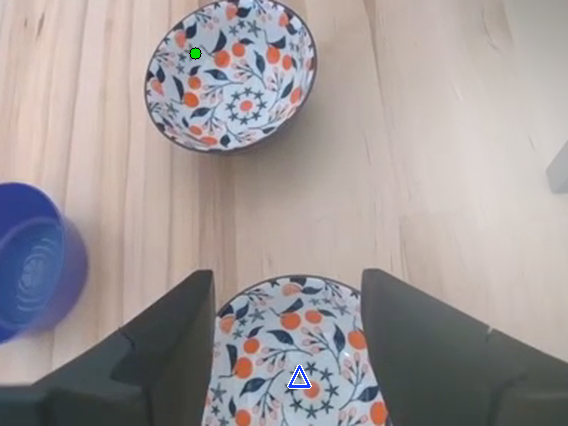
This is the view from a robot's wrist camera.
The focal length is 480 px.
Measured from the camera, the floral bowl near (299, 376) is 29.1 centimetres away.
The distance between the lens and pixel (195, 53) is 35.4 centimetres.
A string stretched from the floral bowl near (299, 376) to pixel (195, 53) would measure 23.9 centimetres.
